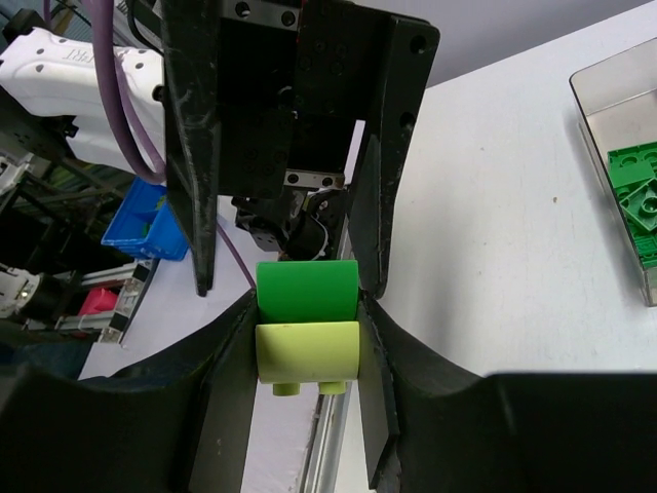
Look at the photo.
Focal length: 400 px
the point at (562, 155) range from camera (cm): 42.4
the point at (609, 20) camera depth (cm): 47.7
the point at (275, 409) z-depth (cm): 47.5
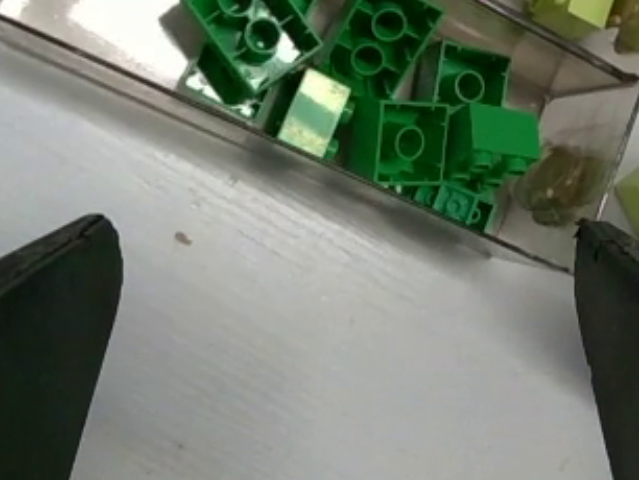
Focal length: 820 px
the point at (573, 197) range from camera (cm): 31.1
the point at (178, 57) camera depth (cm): 31.6
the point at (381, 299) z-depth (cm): 34.8
